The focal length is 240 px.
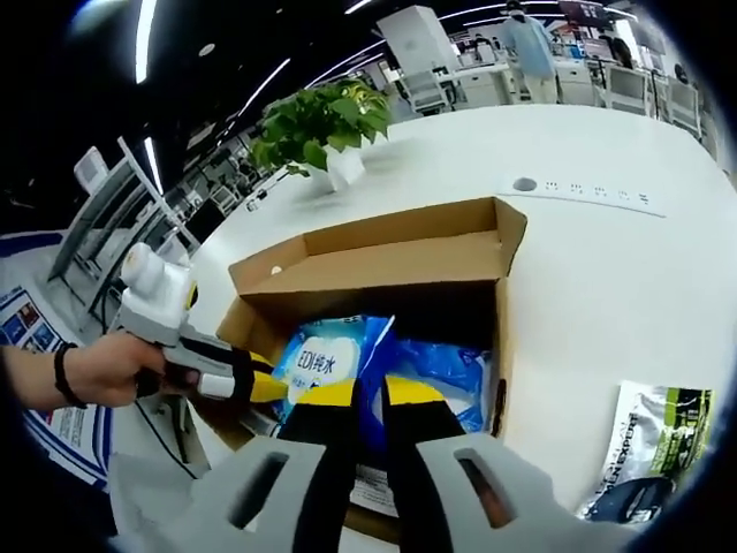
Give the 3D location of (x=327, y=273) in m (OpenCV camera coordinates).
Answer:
(-0.043, 0.001, 0.251)

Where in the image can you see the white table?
(600,265)

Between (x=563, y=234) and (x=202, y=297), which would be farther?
(x=202, y=297)

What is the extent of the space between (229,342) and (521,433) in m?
0.312

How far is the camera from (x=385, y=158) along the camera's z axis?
2.104ft

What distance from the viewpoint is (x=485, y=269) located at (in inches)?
5.81

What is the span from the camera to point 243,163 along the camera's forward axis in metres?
5.030

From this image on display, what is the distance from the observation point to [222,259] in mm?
763

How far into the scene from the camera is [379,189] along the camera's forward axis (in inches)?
19.81

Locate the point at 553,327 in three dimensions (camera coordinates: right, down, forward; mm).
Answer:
(162, 49, 165)

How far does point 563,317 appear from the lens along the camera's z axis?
0.165 m

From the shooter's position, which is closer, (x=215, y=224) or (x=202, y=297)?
(x=202, y=297)

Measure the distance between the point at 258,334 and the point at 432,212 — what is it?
0.268m

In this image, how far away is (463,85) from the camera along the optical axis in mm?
2015

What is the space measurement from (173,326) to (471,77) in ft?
10.137

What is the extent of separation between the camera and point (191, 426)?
125.0 centimetres

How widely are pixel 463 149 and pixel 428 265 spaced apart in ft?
1.406

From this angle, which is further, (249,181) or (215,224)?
(249,181)
